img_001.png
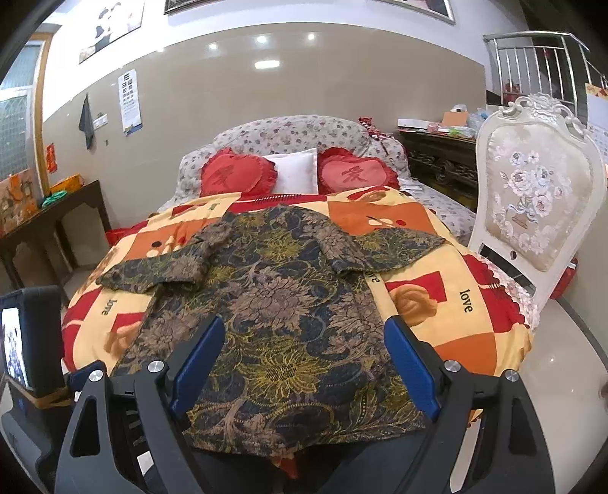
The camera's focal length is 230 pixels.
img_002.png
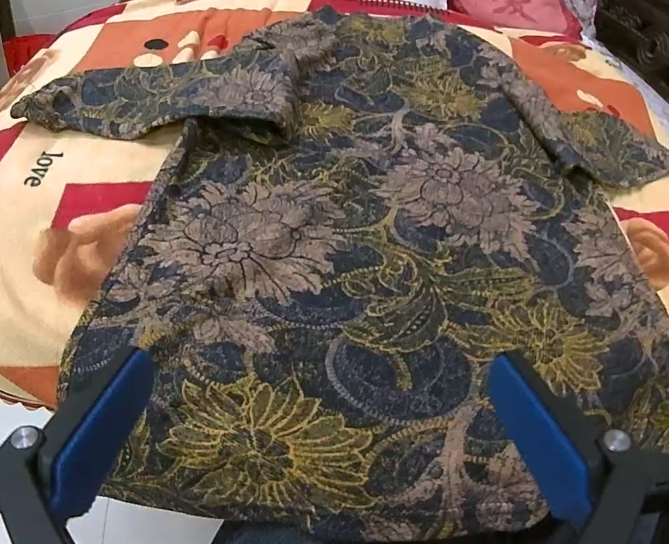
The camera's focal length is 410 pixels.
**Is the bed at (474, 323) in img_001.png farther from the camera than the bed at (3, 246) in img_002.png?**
yes

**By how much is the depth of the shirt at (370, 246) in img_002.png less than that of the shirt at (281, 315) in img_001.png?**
8.4cm

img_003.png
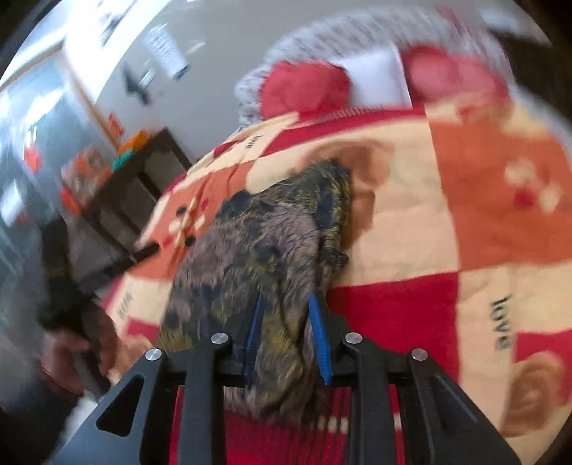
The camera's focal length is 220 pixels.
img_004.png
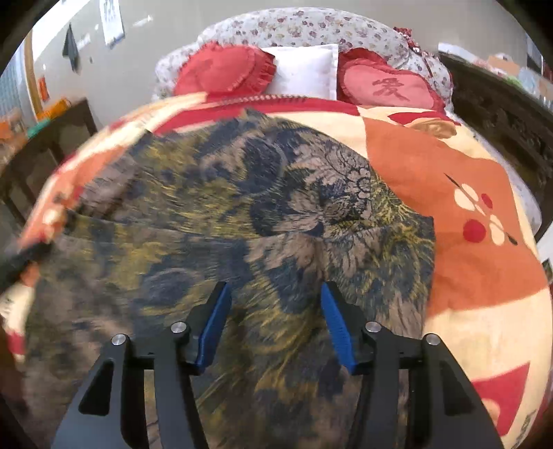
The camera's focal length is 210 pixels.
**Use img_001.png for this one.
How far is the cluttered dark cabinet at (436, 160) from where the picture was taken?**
115.3cm

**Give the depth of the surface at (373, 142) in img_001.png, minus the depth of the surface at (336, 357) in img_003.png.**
113.9cm

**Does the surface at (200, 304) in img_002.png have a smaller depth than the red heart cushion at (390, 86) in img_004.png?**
yes

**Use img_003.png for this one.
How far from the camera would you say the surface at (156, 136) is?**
146.5cm

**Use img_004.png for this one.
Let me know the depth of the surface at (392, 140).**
20.0cm

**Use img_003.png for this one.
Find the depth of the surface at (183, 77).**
113.0cm

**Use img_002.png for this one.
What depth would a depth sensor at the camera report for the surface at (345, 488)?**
17.4cm

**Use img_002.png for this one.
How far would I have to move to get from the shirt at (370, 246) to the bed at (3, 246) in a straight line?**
27.7cm

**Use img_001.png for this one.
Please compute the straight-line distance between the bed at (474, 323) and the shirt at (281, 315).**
35.0cm

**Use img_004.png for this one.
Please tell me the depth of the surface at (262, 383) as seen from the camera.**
10.1cm

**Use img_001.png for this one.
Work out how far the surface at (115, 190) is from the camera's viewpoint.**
140.5cm

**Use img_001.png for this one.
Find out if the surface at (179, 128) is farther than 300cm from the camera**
no

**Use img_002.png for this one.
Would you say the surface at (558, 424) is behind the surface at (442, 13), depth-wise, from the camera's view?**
no

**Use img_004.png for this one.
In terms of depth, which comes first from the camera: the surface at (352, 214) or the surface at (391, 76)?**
the surface at (352, 214)

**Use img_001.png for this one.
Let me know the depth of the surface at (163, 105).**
117.4cm

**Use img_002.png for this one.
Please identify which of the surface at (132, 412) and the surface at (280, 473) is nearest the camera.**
the surface at (132, 412)

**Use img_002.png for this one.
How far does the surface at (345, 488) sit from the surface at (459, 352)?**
9.9cm

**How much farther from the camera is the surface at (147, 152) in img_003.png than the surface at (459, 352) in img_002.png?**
121.1cm

